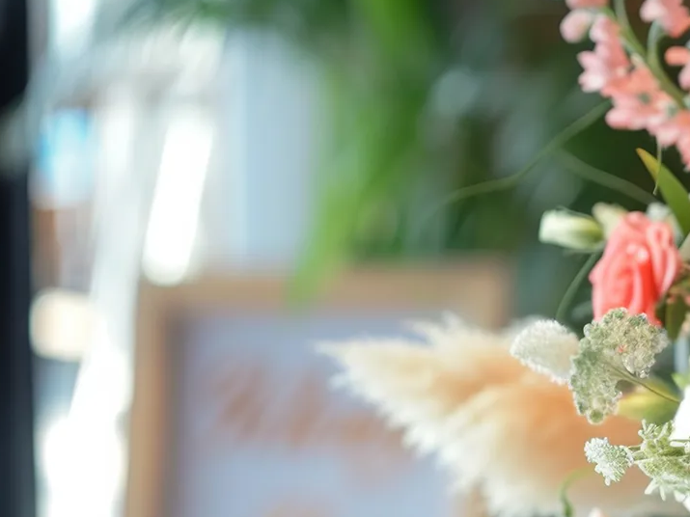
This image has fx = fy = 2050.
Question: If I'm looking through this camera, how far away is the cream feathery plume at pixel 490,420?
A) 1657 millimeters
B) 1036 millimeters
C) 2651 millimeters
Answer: B

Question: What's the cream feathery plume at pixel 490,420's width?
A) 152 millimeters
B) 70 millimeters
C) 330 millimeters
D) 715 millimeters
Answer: B

